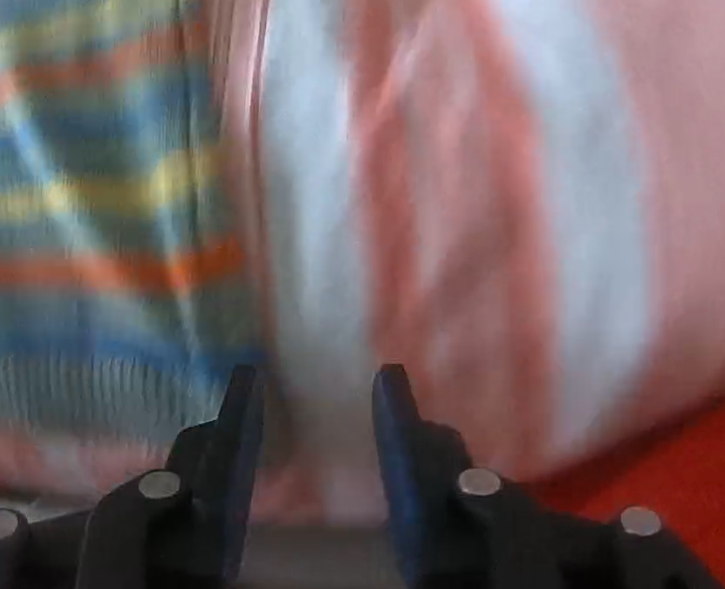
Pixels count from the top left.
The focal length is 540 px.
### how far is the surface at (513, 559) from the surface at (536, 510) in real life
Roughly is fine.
They're about 0.01 metres apart.

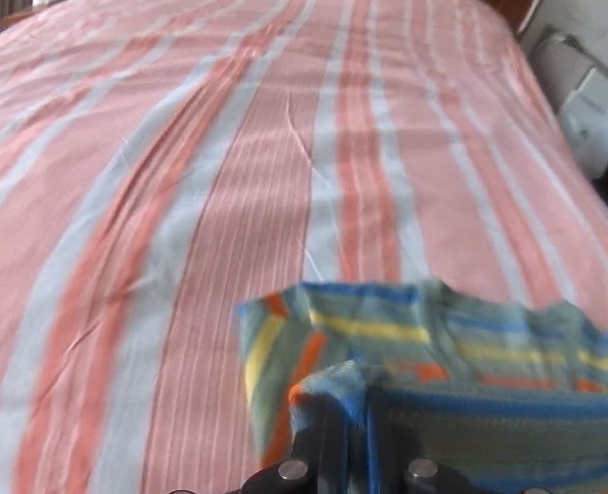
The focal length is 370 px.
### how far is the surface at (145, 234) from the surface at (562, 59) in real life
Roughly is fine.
They're about 1.77 metres apart.

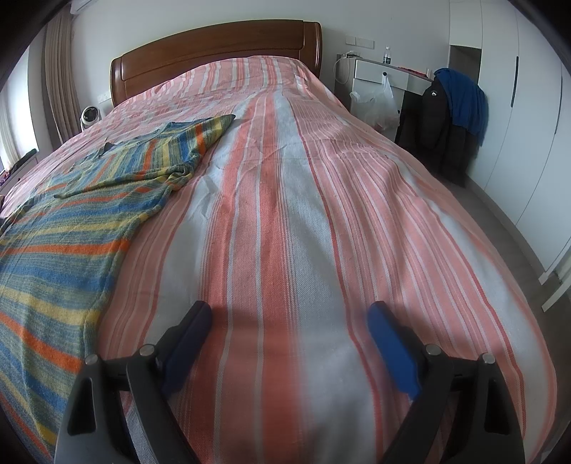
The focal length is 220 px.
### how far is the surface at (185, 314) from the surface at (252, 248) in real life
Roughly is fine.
They're about 0.05 metres apart.

